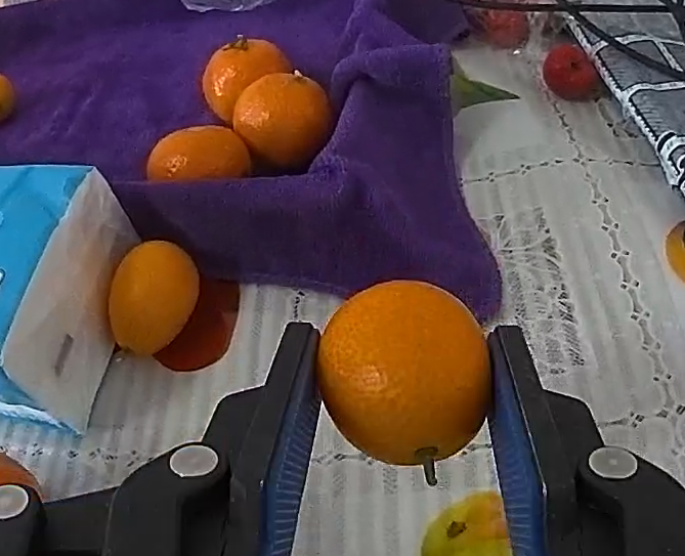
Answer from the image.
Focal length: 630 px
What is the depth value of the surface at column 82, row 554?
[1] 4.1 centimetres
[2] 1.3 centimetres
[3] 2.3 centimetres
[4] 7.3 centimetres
[4] 7.3 centimetres
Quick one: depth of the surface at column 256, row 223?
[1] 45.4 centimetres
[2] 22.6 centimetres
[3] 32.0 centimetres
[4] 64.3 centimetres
[2] 22.6 centimetres
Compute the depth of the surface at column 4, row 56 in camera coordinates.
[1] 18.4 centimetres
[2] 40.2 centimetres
[2] 40.2 centimetres
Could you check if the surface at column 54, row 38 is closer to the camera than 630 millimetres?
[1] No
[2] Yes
[2] Yes
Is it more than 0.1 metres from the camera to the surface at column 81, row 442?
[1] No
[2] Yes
[2] Yes
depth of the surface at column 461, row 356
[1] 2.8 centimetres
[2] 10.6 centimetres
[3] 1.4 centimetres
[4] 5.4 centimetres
[2] 10.6 centimetres
